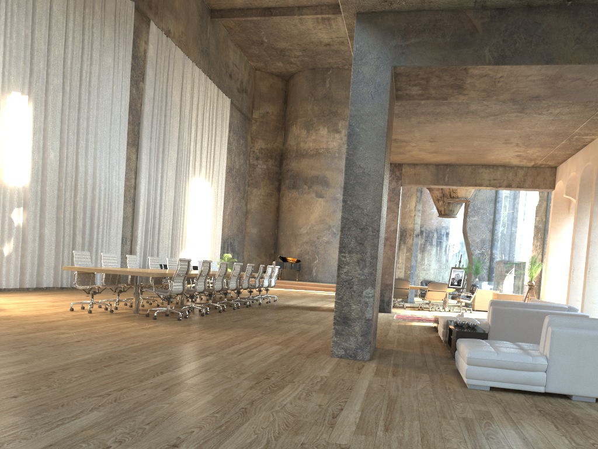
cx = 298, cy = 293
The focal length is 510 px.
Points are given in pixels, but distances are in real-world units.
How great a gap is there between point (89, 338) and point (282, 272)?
2250cm

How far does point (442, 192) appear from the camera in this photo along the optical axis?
2139cm

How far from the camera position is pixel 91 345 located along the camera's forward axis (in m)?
5.51

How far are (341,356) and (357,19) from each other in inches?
148

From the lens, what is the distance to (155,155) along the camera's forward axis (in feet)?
57.6

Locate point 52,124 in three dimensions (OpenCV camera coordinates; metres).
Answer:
(-6.04, -4.13, 12.56)

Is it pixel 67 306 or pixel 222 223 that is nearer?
pixel 67 306

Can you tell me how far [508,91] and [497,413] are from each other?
4130 millimetres

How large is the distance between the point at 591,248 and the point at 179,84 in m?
15.2

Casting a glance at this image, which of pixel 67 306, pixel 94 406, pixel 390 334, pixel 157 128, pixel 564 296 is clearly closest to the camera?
pixel 94 406

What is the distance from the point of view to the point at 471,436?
324cm

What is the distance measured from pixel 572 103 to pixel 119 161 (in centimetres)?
1229

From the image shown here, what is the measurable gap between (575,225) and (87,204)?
12.1 metres

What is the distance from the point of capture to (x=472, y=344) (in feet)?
16.4

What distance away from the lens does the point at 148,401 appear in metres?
3.52

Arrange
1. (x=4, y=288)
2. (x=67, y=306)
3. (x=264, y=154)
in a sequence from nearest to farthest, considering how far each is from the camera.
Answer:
(x=67, y=306)
(x=4, y=288)
(x=264, y=154)

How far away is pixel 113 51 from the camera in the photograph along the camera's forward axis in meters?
14.7

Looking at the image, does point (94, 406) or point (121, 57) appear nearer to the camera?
point (94, 406)

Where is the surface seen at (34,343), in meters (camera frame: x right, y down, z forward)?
(-2.79, 0.52, 5.41)

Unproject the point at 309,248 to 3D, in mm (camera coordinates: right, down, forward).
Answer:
(575, -2436, 27324)

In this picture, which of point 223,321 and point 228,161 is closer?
point 223,321

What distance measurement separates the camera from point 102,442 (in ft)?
8.81

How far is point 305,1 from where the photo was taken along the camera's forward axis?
2035 cm
